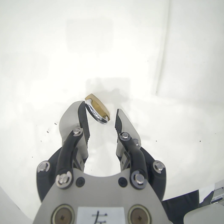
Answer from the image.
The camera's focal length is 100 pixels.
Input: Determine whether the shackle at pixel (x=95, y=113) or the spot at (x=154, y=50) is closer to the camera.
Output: The shackle at pixel (x=95, y=113), it seems.
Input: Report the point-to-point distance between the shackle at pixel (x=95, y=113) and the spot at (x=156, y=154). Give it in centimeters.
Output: Estimated: 15.2 cm.
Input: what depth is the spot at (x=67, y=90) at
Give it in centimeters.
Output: Approximately 16.1 cm.
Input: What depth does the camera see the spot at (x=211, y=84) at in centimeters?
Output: I'd say 16.2 cm.
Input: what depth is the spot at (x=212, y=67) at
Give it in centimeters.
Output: About 15.5 cm from the camera.
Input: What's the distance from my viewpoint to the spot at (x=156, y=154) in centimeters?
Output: Somewhere near 19.6 cm.
